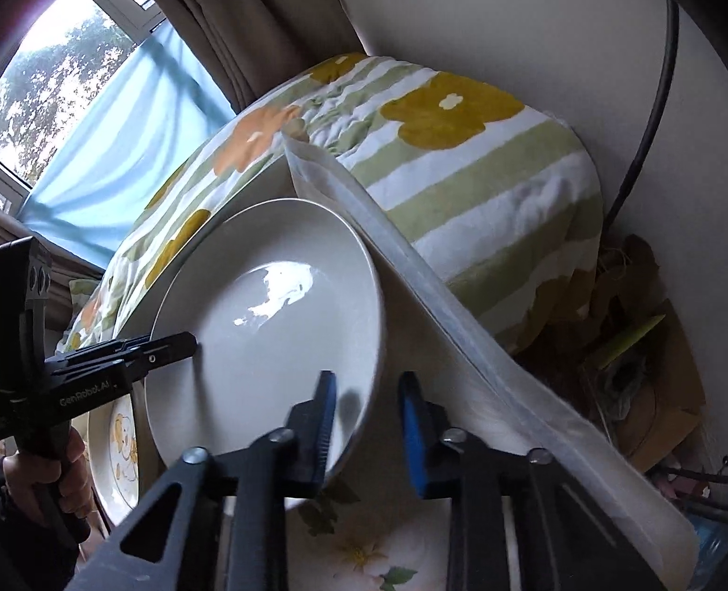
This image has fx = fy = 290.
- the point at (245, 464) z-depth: 6.1 cm
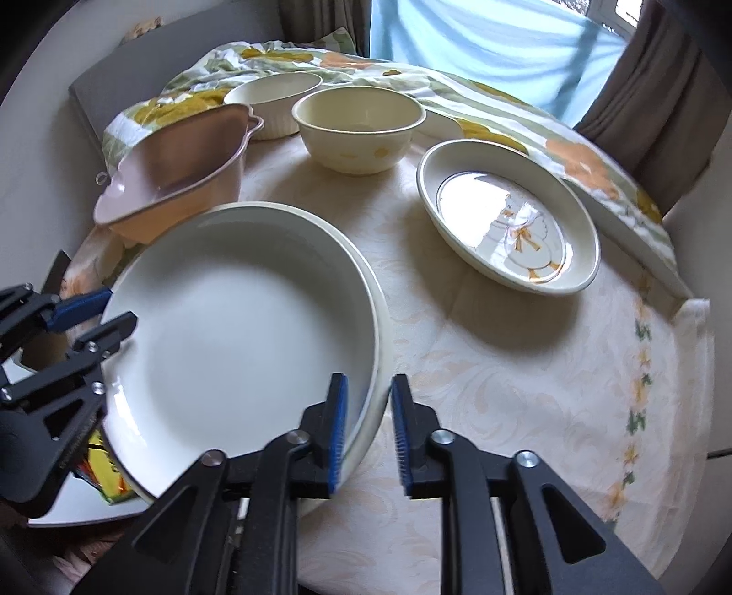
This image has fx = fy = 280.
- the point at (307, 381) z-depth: 14.2 cm
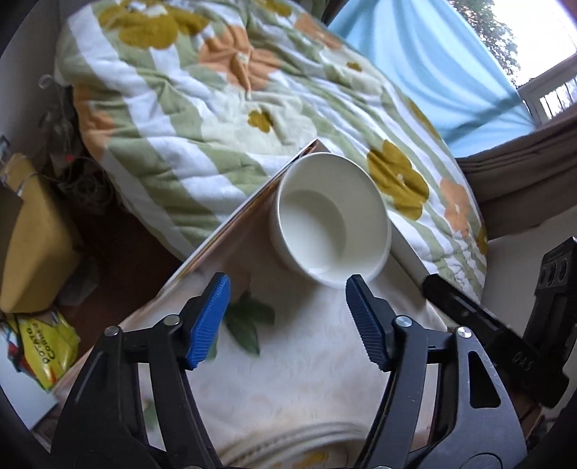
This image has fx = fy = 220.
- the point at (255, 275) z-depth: 18.1 cm
